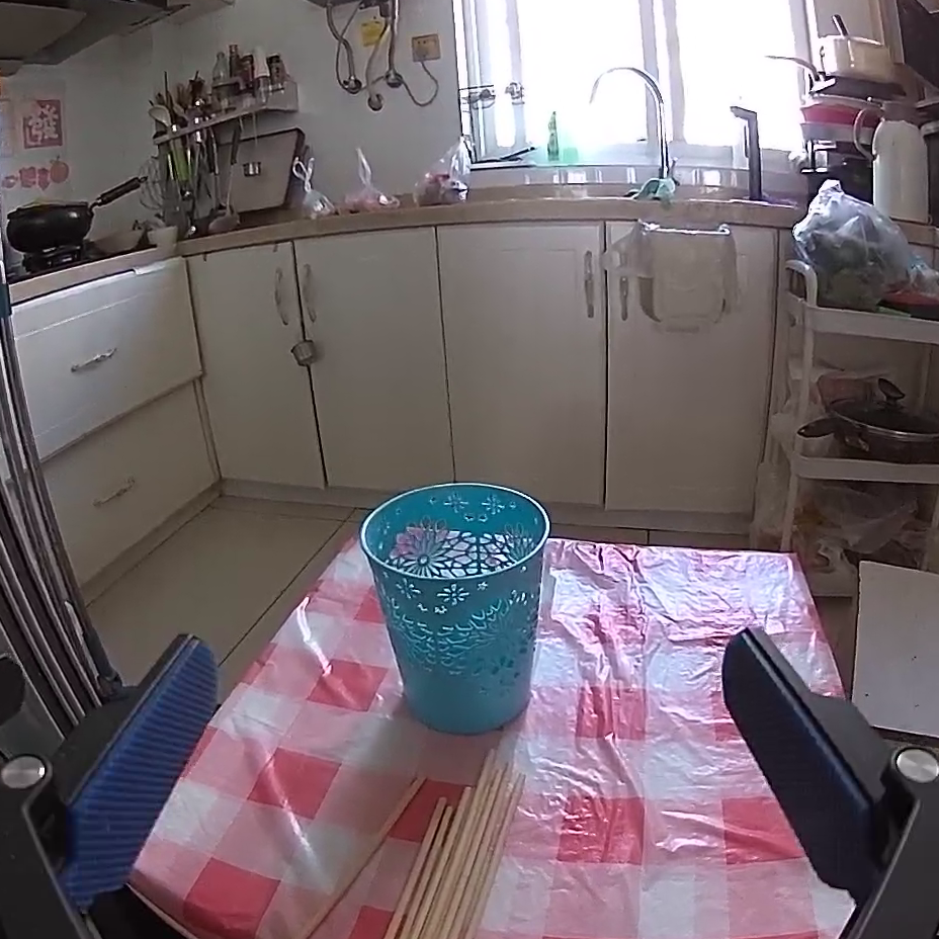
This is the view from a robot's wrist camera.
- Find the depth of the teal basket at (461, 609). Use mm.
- 385 mm
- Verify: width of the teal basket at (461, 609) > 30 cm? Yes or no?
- No
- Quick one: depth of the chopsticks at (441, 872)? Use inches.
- 13.1 in
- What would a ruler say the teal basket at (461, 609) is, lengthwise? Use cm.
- 19.6 cm
